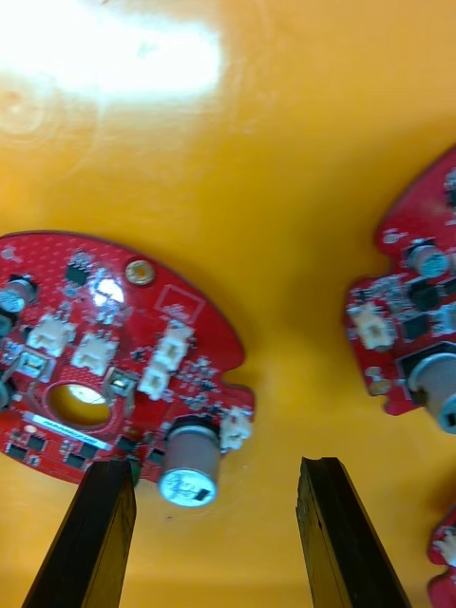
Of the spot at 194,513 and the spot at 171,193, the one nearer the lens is the spot at 171,193.
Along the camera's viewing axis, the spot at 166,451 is 4.3 inches out.
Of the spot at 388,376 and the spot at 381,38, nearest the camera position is the spot at 381,38.
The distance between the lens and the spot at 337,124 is 3.5 inches.
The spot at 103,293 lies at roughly 3.9 inches from the camera.
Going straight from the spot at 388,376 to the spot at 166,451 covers 2.6 inches.
